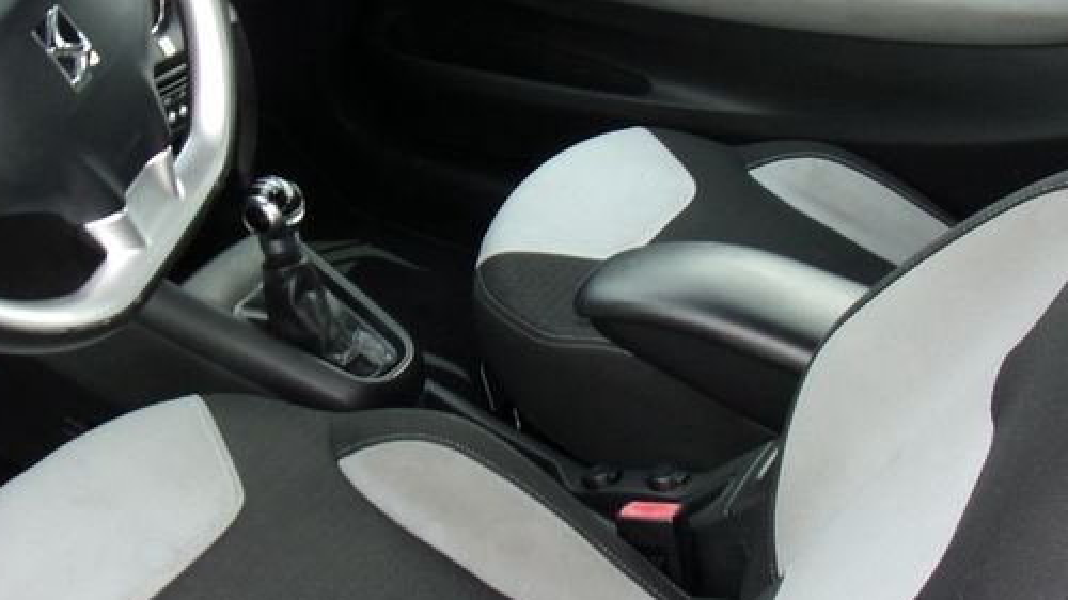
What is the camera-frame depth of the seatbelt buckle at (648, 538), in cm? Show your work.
Edge pixels: (678, 501), (678, 584)
Actual size across the view ≈ 6.2 cm
Apparent size = 584 - 501 = 83 px
Focal length ≈ 1520 px
Depth = focal length · actual size / apparent size = 1520 · 6.2 / 83 = 113.5 cm
